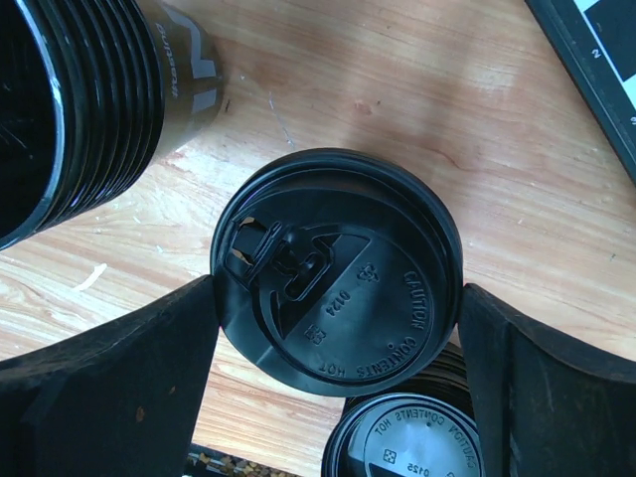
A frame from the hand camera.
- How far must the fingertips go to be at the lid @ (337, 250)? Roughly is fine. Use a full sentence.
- The gap between the jaw tips and the lid @ (337, 250) is about 2 centimetres.
